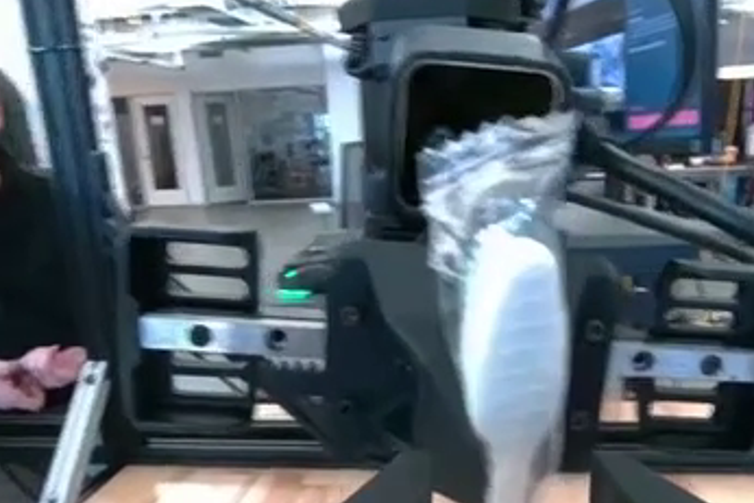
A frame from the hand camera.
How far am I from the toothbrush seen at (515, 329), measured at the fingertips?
Around 0.024 m to the toothbrush seen at (515, 329).
